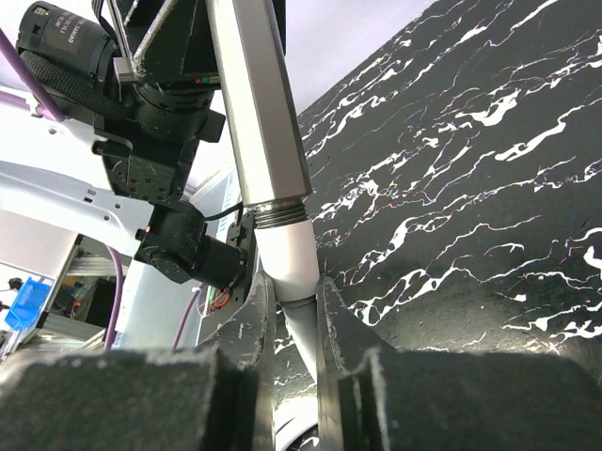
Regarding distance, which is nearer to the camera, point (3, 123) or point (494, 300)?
point (494, 300)

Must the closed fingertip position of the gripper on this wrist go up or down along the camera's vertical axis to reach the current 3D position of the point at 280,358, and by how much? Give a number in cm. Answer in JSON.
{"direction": "down", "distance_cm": 11.8}

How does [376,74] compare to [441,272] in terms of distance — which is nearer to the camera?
[441,272]

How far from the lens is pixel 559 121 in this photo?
27.9cm

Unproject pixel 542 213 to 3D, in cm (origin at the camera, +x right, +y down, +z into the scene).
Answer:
(16.8, -1.1, 25.8)

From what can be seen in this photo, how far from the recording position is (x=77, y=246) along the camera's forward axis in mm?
2282

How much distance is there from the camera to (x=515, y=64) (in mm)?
332

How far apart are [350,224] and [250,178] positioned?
0.931 ft

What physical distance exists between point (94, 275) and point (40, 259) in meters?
0.645

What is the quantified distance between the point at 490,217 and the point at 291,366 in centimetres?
23.5

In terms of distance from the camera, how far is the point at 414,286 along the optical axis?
12.22 inches

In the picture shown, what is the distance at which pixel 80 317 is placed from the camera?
271.2cm

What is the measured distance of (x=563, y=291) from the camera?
0.748ft

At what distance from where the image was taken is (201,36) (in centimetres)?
15.5

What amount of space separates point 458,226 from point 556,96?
5.03 inches

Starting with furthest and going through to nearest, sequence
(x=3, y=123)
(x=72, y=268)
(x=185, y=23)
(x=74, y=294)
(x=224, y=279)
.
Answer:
(x=74, y=294)
(x=72, y=268)
(x=224, y=279)
(x=3, y=123)
(x=185, y=23)

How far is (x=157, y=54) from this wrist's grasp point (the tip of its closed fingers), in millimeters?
114

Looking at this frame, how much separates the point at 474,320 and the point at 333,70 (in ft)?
1.512

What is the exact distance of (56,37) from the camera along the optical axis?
237 millimetres

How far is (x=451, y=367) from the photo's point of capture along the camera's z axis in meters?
0.033

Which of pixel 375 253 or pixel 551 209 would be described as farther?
pixel 375 253

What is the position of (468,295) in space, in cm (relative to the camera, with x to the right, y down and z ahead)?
(12.2, 4.9, 27.2)

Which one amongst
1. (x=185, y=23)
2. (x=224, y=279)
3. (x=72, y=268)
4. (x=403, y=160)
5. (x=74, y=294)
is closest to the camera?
(x=185, y=23)

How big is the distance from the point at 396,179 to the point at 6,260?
94.00 inches

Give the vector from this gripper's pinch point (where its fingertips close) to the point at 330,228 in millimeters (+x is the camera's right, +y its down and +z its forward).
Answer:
(32, -20, 276)

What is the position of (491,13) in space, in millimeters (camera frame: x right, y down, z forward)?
(197, -228, 385)

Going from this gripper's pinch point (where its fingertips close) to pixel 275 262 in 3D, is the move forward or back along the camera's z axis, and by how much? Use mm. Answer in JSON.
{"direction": "back", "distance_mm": 18}
